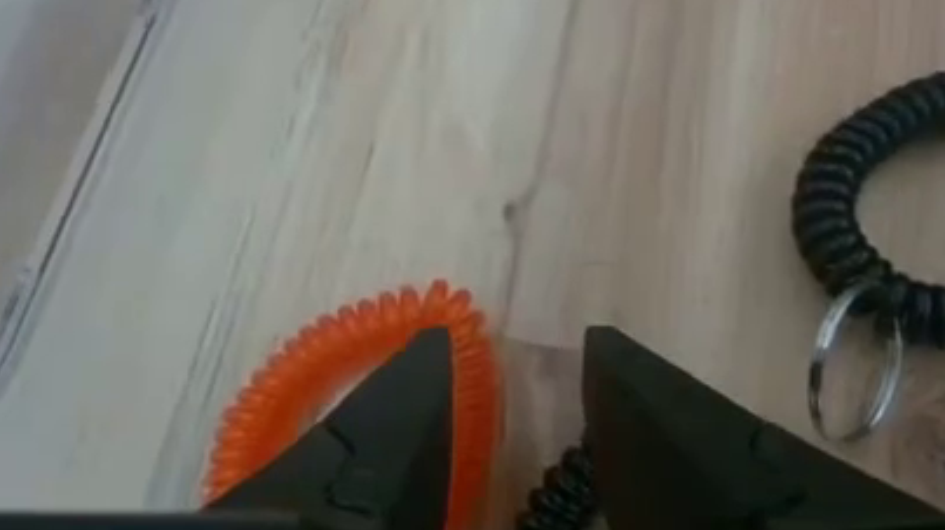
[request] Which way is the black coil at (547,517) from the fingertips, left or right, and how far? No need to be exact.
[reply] Around 4 millimetres to the right.
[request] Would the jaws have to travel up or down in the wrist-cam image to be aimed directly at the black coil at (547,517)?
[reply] The gripper should go down.
